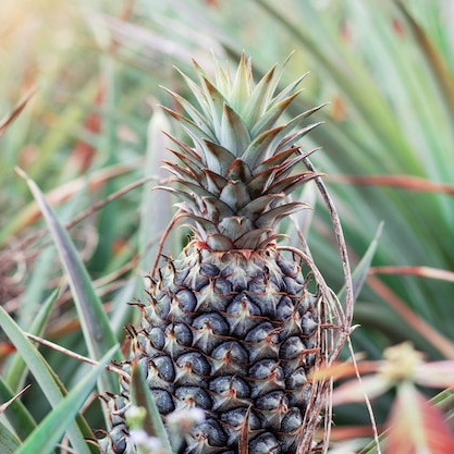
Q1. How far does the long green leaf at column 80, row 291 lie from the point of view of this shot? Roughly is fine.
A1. 72 cm

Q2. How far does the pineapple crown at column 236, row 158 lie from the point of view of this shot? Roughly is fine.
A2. 61 cm

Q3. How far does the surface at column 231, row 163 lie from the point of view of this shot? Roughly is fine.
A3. 61 cm

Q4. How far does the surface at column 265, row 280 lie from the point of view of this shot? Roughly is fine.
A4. 61 cm

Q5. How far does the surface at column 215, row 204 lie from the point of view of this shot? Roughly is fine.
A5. 62 cm

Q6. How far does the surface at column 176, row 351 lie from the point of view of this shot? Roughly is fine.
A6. 61 cm

